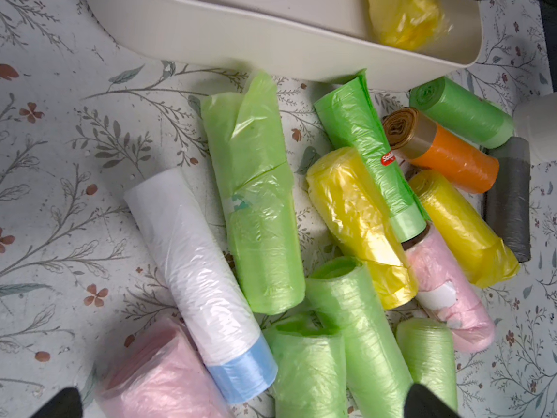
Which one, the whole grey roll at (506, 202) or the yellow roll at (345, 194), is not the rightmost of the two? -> The yellow roll
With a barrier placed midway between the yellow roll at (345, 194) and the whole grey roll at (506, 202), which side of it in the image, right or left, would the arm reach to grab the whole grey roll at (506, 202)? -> Right
